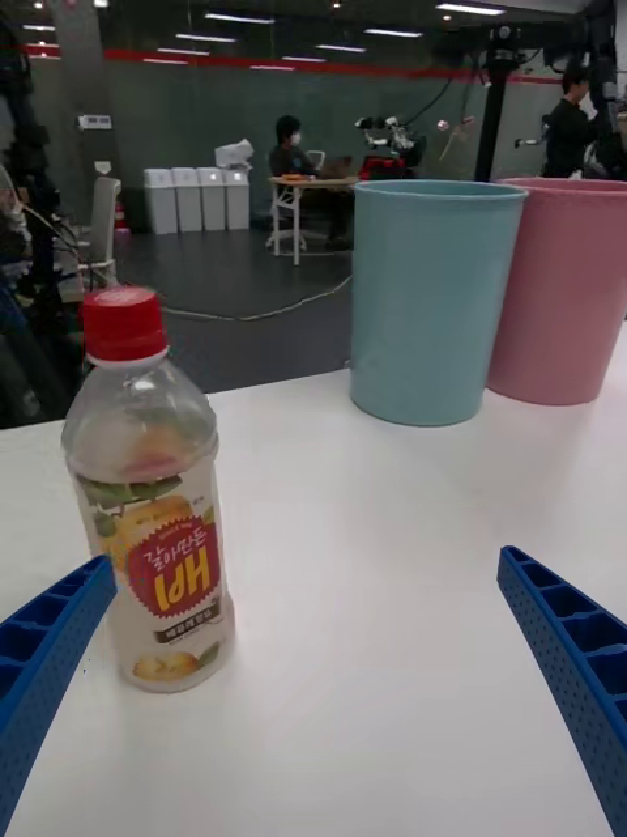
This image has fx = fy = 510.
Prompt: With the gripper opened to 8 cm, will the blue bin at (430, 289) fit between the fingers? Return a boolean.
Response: false

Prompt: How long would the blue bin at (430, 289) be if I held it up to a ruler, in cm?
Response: It's 26.7 cm long.

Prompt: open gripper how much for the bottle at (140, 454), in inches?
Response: 2.4 in wide.

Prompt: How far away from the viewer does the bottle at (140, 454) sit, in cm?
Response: 20.5 cm from the camera.

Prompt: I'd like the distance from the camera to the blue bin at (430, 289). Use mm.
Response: Estimated at 460 mm.

